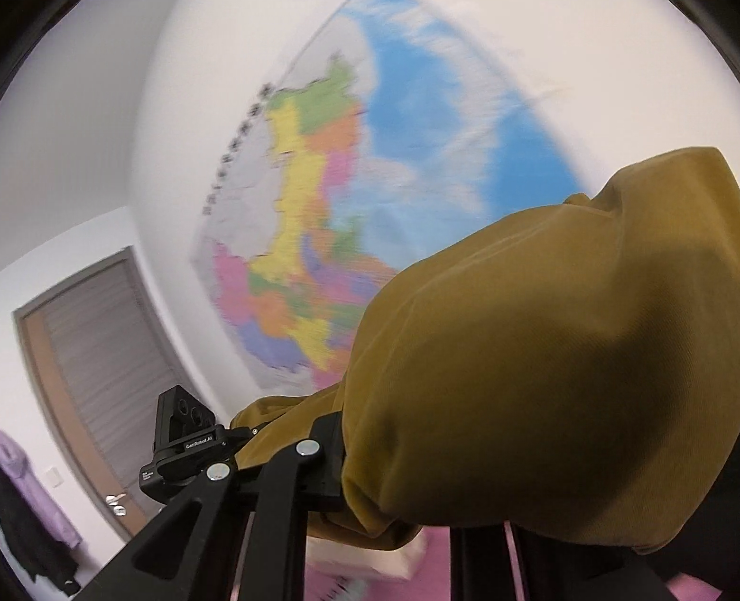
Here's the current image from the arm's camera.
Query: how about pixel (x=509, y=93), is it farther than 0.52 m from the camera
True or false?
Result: false
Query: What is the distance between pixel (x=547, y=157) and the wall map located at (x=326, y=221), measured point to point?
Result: About 0.305 m.
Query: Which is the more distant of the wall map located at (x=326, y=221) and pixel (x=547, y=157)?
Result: The wall map located at (x=326, y=221).
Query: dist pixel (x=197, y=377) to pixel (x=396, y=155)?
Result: About 1.501 m, straight-line.
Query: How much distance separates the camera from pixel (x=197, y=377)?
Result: About 1.322 m.
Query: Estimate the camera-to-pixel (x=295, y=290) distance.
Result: The depth is 0.532 m.
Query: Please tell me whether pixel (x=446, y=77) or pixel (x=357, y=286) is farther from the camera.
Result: Pixel (x=357, y=286), it's more distant.
